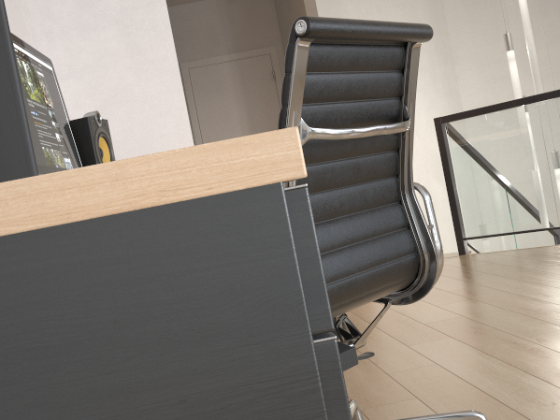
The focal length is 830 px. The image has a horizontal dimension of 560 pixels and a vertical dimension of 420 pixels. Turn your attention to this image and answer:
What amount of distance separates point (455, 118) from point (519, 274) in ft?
5.35

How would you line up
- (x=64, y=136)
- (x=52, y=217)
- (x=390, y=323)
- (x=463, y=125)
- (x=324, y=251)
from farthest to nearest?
(x=463, y=125) → (x=390, y=323) → (x=64, y=136) → (x=324, y=251) → (x=52, y=217)

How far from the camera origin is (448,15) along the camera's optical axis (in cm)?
851

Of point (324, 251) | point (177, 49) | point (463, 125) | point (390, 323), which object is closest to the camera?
point (324, 251)

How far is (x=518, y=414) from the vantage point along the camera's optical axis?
2.23 m

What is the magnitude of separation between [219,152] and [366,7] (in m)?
6.94

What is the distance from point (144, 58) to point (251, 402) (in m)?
3.13

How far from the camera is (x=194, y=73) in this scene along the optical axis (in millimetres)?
8213

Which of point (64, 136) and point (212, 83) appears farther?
point (212, 83)

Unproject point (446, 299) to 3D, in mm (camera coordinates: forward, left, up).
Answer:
(4257, -840, -455)

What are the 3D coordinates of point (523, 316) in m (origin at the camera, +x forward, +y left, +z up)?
(3.49, -1.00, -0.44)

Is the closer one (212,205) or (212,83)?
(212,205)

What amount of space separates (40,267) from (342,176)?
43.0 inches

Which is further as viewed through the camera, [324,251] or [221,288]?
[324,251]

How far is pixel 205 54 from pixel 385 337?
522 centimetres

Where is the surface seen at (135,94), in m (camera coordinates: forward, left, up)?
(3.62, 0.64, 0.51)

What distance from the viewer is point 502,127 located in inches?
227

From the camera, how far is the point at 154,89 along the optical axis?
363 centimetres

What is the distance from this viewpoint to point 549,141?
559 centimetres

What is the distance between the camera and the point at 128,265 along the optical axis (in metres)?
0.65

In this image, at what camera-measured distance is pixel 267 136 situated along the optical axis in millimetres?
664

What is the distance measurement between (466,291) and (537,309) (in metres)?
0.82

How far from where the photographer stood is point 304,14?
6905mm
